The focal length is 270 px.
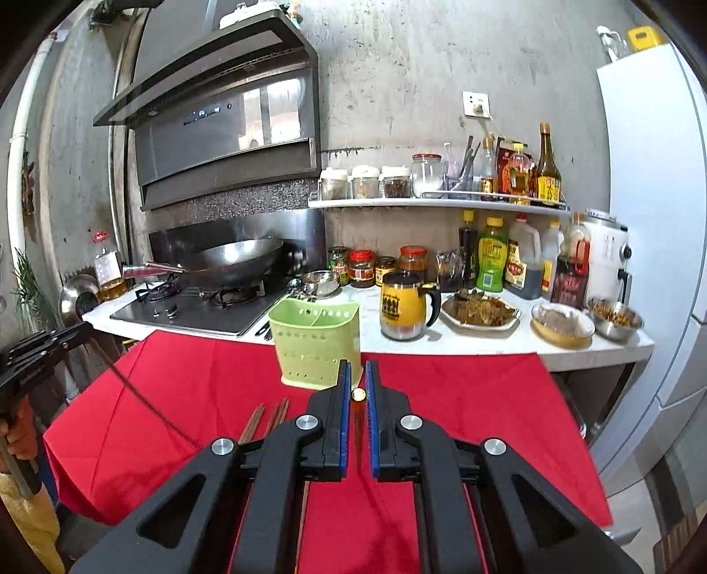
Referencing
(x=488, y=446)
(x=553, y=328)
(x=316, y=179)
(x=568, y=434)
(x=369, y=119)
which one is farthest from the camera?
(x=316, y=179)

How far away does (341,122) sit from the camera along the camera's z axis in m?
0.745

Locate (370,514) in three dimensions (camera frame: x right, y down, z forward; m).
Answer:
(0.016, 0.241, 0.240)

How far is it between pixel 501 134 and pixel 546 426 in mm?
828

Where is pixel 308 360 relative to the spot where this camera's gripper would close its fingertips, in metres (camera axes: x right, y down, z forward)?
(-0.080, 0.059, 0.301)

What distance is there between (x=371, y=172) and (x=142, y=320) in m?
0.874

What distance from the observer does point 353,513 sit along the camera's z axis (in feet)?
0.793

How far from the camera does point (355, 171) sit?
2.353 ft

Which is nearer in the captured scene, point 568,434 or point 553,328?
point 568,434

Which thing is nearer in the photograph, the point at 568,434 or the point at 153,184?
the point at 568,434

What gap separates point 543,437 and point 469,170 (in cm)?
68.5

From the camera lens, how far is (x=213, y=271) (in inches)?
25.40

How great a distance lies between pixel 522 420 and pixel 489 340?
24.6cm

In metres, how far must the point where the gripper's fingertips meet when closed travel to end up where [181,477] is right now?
0.097

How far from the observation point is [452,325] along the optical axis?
2.079 ft

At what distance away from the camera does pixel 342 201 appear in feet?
2.383

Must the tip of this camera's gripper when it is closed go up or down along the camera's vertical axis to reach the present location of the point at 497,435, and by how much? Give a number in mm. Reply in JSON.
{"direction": "down", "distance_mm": 156}

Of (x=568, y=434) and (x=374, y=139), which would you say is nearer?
(x=568, y=434)

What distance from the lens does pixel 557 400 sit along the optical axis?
35.2 centimetres

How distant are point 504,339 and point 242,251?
0.871 meters

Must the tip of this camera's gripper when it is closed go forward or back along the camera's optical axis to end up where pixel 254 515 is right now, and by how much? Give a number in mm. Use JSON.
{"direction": "back", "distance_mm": 94}

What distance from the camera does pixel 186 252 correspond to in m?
1.037

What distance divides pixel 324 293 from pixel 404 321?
344 mm

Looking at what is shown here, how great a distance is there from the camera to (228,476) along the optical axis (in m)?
0.045

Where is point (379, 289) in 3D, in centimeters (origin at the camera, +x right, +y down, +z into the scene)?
(7.3, -3.9, 87.7)

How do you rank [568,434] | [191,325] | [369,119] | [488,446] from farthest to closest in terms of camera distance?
[369,119], [191,325], [568,434], [488,446]

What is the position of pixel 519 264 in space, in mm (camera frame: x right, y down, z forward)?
(505, -117, 734)
